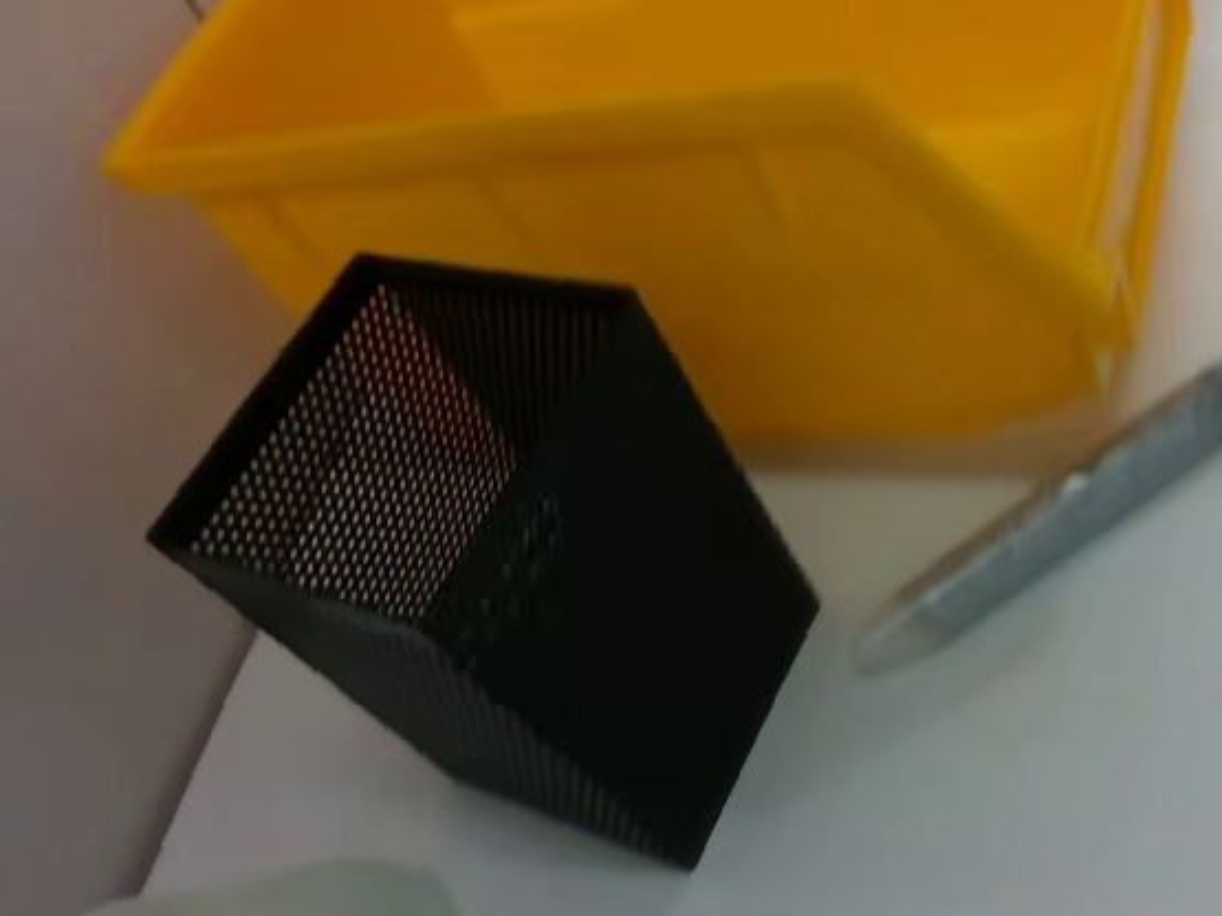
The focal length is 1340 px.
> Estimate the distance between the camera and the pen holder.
~24.8 centimeters.
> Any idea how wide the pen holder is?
~12.8 centimeters.
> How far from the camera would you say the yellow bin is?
~25.7 centimeters.
